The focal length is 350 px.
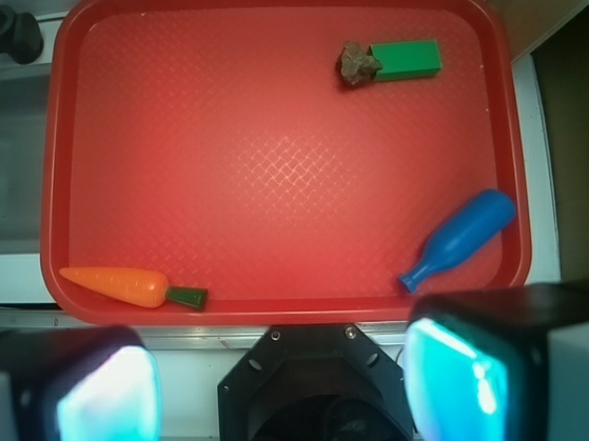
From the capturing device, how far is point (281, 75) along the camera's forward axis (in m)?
0.308

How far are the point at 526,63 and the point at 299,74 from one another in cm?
22.2

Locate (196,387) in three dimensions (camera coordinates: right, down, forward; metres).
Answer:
(-0.082, 0.140, 0.282)

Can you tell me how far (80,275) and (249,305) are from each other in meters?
0.140

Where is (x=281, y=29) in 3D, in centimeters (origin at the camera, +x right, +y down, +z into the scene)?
(-1.1, -17.4, 31.2)

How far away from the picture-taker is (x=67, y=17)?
295mm

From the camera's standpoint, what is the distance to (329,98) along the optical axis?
0.307 meters

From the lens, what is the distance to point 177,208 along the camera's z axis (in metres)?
0.291

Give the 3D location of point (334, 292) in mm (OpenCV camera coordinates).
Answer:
(33, 60, 290)

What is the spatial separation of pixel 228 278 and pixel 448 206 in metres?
0.199

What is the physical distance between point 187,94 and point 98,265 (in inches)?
6.55

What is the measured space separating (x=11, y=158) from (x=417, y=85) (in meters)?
0.379

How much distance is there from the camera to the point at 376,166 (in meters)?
0.303

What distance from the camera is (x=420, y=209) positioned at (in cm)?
30.1

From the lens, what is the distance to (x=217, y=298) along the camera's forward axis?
0.934 ft

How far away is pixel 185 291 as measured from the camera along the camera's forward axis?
0.895ft

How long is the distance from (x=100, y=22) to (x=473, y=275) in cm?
40.7

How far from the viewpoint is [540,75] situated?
322mm
